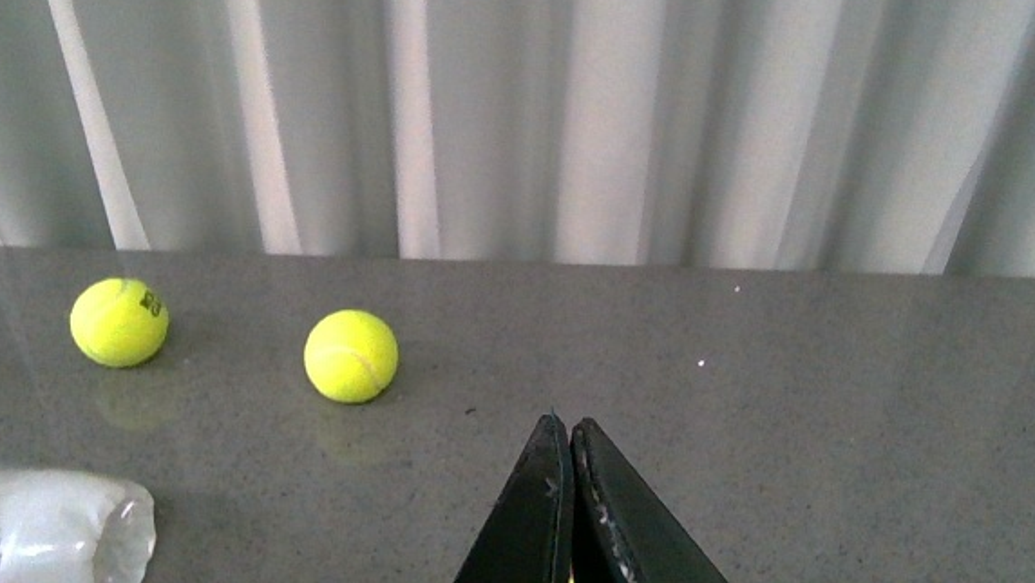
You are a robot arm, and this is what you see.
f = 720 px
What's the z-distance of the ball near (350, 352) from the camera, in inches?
20.0 in
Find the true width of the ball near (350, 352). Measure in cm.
6.6 cm
